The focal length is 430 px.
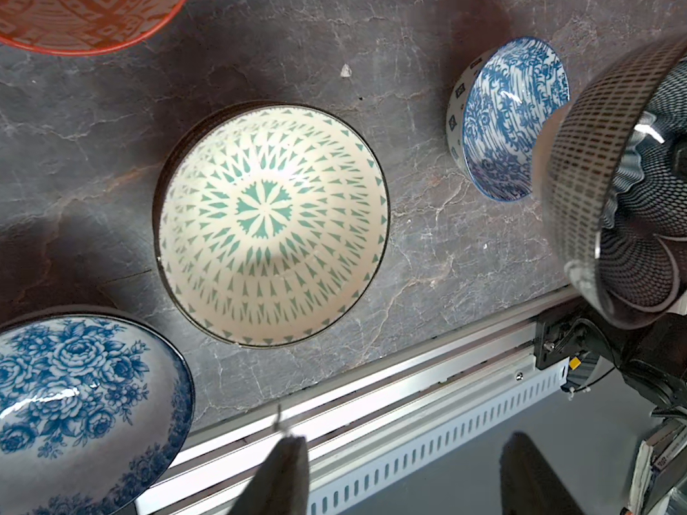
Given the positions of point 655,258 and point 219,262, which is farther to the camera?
point 219,262

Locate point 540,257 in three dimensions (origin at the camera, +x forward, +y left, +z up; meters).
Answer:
(0.465, -0.222, 0.000)

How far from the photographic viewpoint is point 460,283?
16.50 inches

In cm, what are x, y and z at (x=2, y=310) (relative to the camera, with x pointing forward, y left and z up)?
(26.6, 18.0, -2.4)

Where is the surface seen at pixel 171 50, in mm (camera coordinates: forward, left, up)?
(254, 97, 112)

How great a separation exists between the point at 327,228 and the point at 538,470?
8.02 inches

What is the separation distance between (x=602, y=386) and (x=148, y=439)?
0.604 meters

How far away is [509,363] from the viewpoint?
1.624 feet

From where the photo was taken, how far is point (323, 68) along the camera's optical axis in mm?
293

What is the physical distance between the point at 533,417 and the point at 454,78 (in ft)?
1.393

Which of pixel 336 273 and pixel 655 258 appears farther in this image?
pixel 336 273

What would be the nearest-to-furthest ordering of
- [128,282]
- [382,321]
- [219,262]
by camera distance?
[219,262] < [128,282] < [382,321]

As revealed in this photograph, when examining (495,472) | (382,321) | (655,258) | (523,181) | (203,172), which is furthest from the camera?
(495,472)

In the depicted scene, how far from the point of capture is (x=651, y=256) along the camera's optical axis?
19.3 centimetres

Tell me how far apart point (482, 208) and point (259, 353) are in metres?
0.229

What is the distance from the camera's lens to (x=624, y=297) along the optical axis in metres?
0.181

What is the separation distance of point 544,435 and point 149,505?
476mm

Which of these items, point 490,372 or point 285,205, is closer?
point 285,205

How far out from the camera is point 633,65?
5.23 inches

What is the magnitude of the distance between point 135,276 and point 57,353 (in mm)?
54

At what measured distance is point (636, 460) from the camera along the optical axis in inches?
29.62

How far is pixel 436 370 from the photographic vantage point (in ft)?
1.452

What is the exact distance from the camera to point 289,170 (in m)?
0.262
